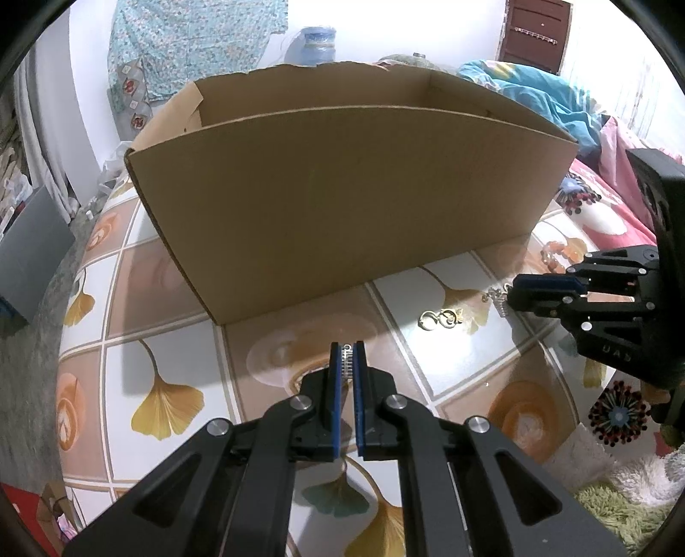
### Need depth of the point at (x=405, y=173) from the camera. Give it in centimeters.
approx. 10.5 centimetres

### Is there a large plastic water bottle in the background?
Yes, a blue one.

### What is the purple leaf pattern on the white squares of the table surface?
The leaves on the white squares are not purple; they are mostly yellow-brown fan shapes, with a greenish one too.

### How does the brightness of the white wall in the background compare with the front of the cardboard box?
The wall is very bright and looks washed out, while the front of the box is darker.

